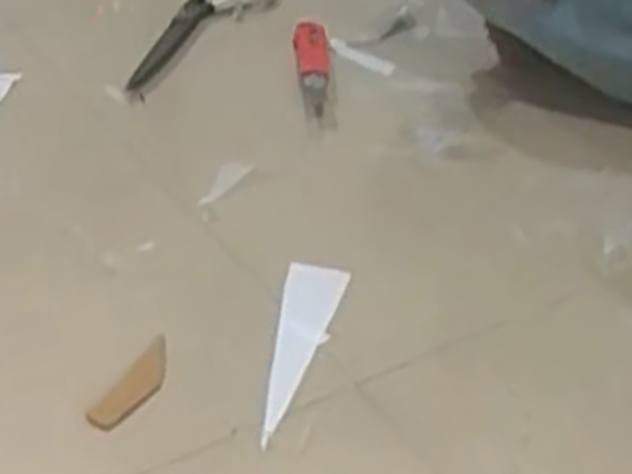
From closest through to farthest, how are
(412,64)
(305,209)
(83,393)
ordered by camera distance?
(83,393) → (305,209) → (412,64)

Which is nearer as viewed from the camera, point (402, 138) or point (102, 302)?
point (102, 302)

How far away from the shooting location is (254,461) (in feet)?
2.445

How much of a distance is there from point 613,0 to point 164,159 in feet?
1.408

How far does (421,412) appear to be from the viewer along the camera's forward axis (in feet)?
2.597

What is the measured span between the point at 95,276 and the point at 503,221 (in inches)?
13.56

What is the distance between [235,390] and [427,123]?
43.2 cm

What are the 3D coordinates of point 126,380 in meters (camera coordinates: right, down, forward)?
(-0.129, 0.097, 0.780)

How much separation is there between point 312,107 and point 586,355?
379mm

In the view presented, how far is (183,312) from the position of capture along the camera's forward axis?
85.0cm

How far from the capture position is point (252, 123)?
1.067 metres

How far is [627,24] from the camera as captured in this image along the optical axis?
3.543ft

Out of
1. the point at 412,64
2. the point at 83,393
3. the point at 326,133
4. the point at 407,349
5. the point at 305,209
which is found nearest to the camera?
the point at 83,393

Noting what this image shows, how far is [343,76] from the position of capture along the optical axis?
1.175 metres

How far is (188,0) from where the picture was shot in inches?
49.89

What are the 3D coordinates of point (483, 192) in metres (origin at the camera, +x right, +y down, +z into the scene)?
(0.144, -0.039, 1.026)

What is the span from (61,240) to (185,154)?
0.483ft

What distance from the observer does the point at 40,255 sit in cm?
91.4

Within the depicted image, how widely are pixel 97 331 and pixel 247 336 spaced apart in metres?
0.109

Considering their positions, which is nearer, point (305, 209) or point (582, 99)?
point (305, 209)

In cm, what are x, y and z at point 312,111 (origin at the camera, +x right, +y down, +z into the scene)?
(-0.3, -12.0, 110.1)

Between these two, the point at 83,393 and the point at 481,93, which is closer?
the point at 83,393

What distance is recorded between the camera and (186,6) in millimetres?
1258
